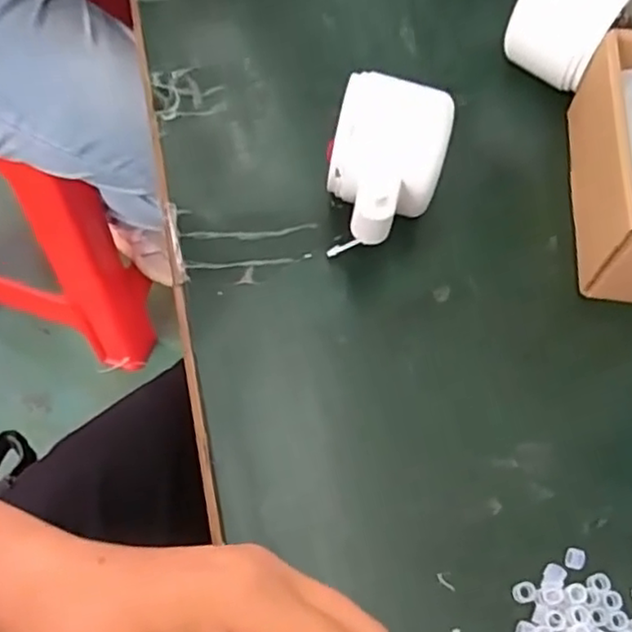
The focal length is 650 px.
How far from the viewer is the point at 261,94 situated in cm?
40.5

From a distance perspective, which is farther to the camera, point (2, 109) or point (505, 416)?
point (2, 109)

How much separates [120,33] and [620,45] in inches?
18.34

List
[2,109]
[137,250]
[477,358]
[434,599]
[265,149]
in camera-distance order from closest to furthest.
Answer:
1. [434,599]
2. [477,358]
3. [265,149]
4. [2,109]
5. [137,250]

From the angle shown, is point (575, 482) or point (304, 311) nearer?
point (575, 482)

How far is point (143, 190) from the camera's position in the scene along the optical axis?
2.253 ft

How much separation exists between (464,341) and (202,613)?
20.3cm

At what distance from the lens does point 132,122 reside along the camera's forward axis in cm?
63.4

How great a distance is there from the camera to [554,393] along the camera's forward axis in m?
0.32

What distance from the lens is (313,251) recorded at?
0.35m

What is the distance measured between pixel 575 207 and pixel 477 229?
5.2 centimetres

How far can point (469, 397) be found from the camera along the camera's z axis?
31.5 centimetres

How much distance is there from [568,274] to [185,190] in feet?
0.68

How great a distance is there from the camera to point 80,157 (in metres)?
0.66

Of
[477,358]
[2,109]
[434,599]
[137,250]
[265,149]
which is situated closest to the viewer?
[434,599]

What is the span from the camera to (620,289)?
342 millimetres

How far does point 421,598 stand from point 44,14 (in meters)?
0.60

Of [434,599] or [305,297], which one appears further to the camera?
[305,297]

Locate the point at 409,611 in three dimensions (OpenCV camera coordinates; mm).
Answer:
(41, 127, 259)

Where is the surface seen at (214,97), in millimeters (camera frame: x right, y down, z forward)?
(-55, -115, 396)

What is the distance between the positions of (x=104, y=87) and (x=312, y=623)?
0.56m

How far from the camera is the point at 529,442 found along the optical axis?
304mm

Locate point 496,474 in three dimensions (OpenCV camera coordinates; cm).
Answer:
(8.5, 7.5, 29.2)
